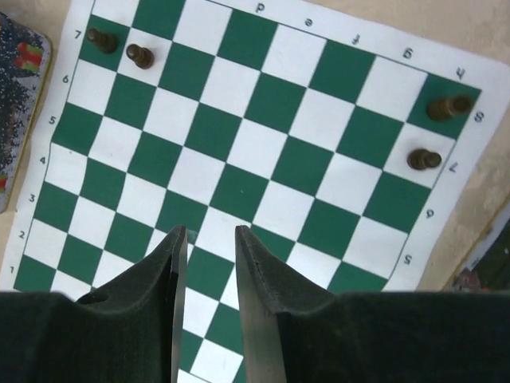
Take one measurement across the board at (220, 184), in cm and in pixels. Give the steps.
True span ~ 33.5 cm
Endpoints: (35, 129), (432, 248)
Apparent span = sqrt((432 - 35)**2 + (248 - 129)**2) = 414 px
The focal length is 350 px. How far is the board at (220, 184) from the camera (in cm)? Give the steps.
Distance = focal length * true span / apparent span = 350 * 33.5 / 414 = 28.3 cm
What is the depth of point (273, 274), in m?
0.091
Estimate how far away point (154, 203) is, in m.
0.291
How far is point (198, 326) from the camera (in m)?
0.298
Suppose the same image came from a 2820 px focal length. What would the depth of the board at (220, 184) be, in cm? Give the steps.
Distance = focal length * true span / apparent span = 2820 * 33.5 / 414 = 228.2 cm
